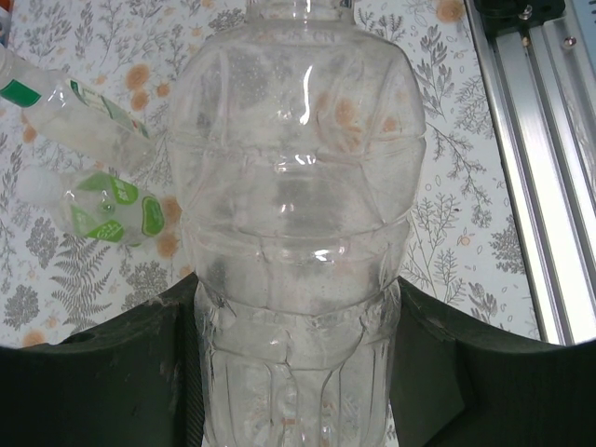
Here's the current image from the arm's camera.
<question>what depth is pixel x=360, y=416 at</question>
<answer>10.5 cm.</answer>
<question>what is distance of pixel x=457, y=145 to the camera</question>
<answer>36.0 cm from the camera.</answer>
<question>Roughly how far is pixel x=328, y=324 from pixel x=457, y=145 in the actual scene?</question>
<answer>roughly 32.3 cm</answer>
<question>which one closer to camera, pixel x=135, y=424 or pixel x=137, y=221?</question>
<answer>Looks like pixel x=135, y=424.</answer>
